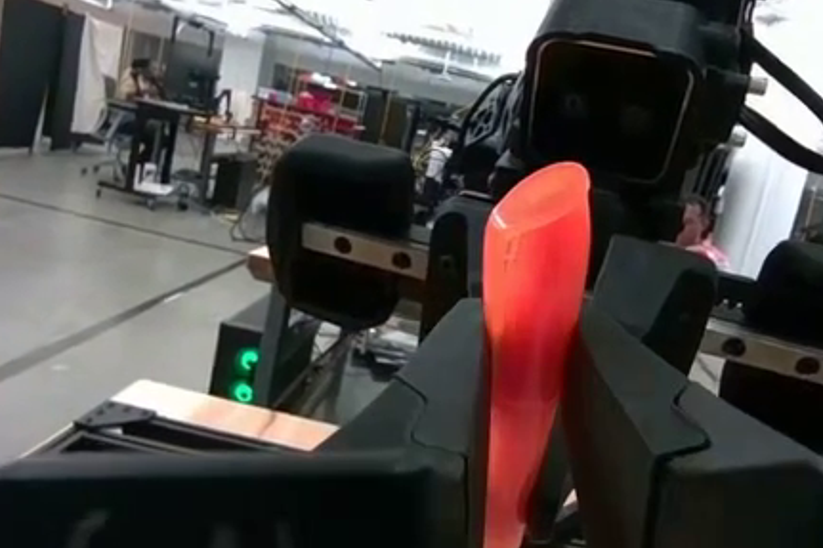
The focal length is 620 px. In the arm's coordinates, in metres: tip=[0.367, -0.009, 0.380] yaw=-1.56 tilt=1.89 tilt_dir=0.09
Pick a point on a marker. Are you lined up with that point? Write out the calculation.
Marker: at (537, 241)
Going straight down, the gripper lands at: (492, 504)
Offset right in the image ≈ -0.006 m (measured in the arm's xy plane; from this camera angle, the point appears right of the landing spot)
Offset up in the image ≈ -0.029 m (measured in the arm's xy plane; from this camera angle, the point appears above the landing spot)
Image right, in the arm's axes = (cos(yaw), sin(yaw)) = (cos(-1.56), sin(-1.56)) = (0.011, -1.000)
Image up, in the arm's axes = (-sin(yaw), cos(yaw)) = (1.000, 0.011)
Move = offset right × image right + offset up × image up = -0.006 × (0.011, -1.000) + (-0.029) × (1.000, 0.011) = (-0.029, 0.006) m
Target = tip + move = (0.367, -0.009) + (-0.029, 0.006) = (0.338, -0.003) m
Distance to move = √((-0.029)² + 0.006²) = 0.030 m
Lined up (within 0.02 m)? 0.030 ≥ 0.02, so no
